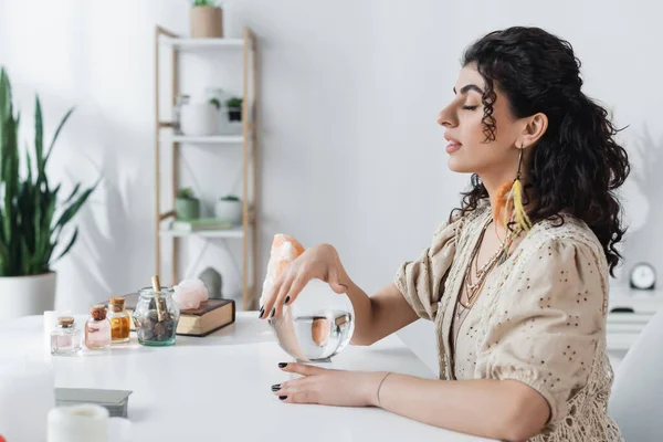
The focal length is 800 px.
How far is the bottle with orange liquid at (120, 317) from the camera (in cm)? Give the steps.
Endpoints: (115, 296), (122, 342)
Actual size ≈ 9.3 cm
Size in pixels = sqrt((122 - 115)^2 + (342 - 296)^2) = 47 px
Distance from the camera = focal length * actual size / size in pixels = 800 * 9.3 / 47 = 158.3 cm
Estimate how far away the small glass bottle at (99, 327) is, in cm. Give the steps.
Endpoints: (97, 304), (97, 349)
Actual size ≈ 8.7 cm
Size in pixels = 349 - 304 = 45 px
Distance from the camera = focal length * actual size / size in pixels = 800 * 8.7 / 45 = 154.7 cm
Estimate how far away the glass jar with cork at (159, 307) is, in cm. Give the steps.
Endpoints: (156, 276), (144, 345)
Actual size ≈ 13.8 cm
Size in pixels = sqrt((156 - 144)^2 + (345 - 276)^2) = 70 px
Distance from the camera = focal length * actual size / size in pixels = 800 * 13.8 / 70 = 157.7 cm
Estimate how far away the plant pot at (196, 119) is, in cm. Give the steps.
Endpoints: (179, 119), (217, 119)
Actual size ≈ 16.2 cm
Size in pixels = 217 - 179 = 38 px
Distance from the camera = focal length * actual size / size in pixels = 800 * 16.2 / 38 = 341.1 cm
